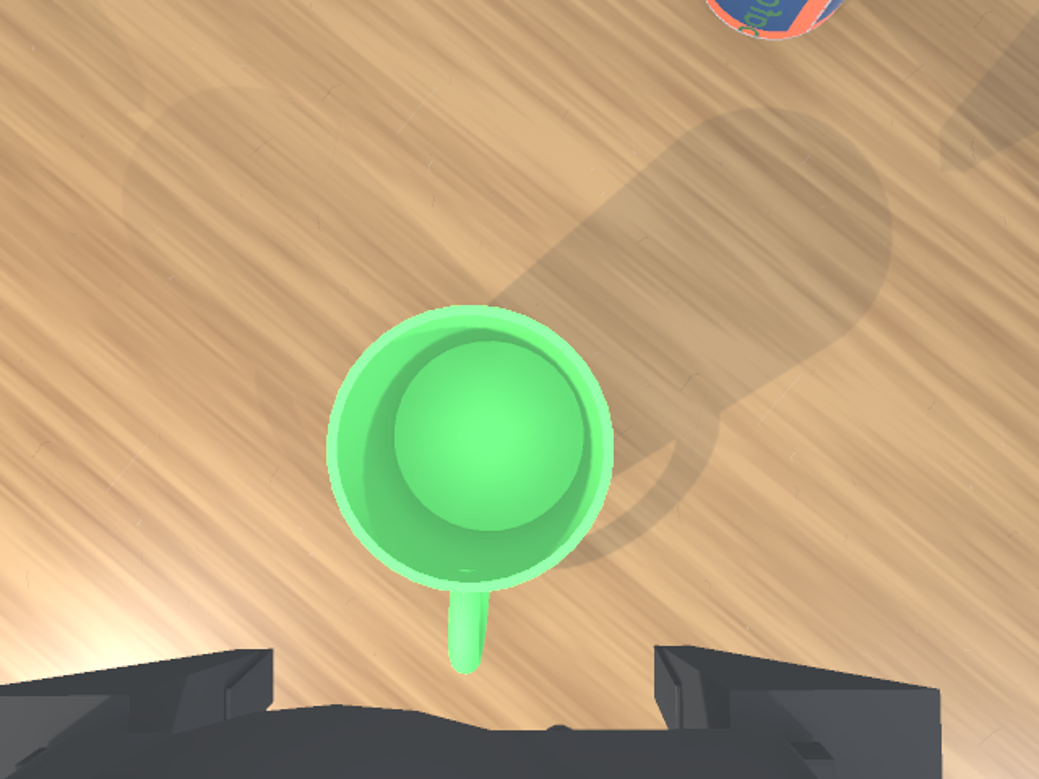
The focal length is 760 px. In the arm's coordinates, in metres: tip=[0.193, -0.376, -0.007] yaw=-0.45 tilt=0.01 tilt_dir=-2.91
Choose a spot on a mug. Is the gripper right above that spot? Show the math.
Mug: pixel (469, 456)
Spot straight below the gripper: (486, 588)
Error right in the image ≈ -0.012 m
Error up in the image ≈ 0.032 m
Image right, in the arm's axes = (cos(yaw), sin(yaw)) = (cos(-0.45), sin(-0.45)) = (0.900, -0.435)
Image up, in the arm's axes = (-sin(yaw), cos(yaw)) = (0.435, 0.900)
Move = error right × image right + error up × image up = -0.012 × (0.900, -0.435) + 0.032 × (0.435, 0.900) = (0.003, 0.034) m
New position = tip + move = (0.193, -0.376) + (0.003, 0.034) = (0.196, -0.342) m
Length of the move = √(0.003² + 0.034²) = 0.034 m
Lined up (within 0.02 m)? 0.034 ≥ 0.02, so no
